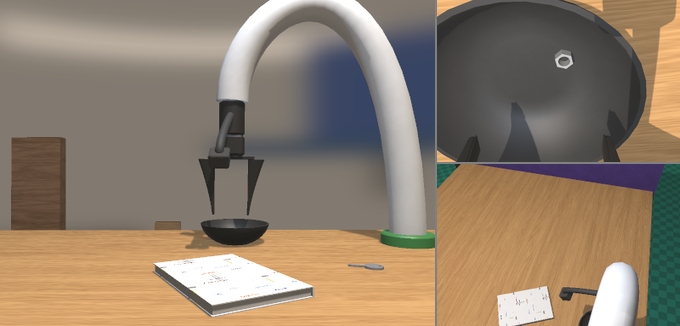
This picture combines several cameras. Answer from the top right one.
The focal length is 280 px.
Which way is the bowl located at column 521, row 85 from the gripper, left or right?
Left.
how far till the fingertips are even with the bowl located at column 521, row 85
Around 46 millimetres.
